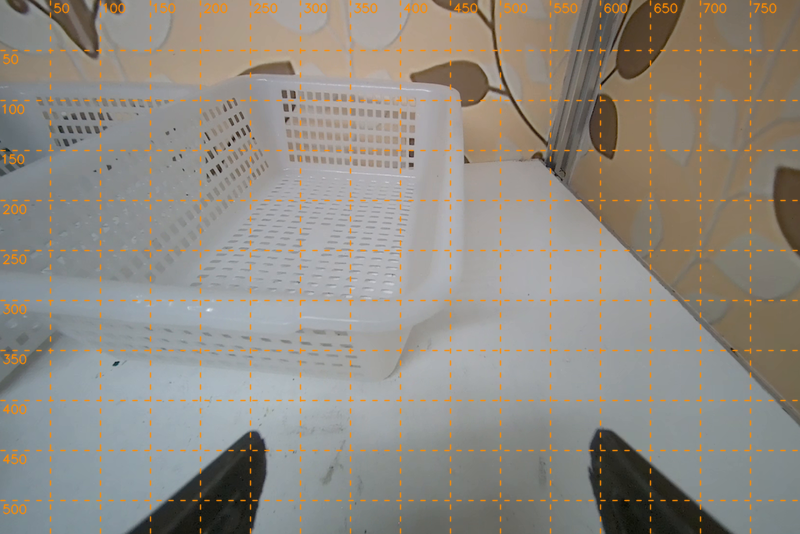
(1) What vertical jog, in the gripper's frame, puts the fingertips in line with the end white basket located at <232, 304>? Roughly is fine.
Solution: Up: 2 centimeters.
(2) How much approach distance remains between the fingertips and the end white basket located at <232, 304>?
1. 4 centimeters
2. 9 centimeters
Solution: 1
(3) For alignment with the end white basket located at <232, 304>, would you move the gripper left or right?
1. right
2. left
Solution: 2
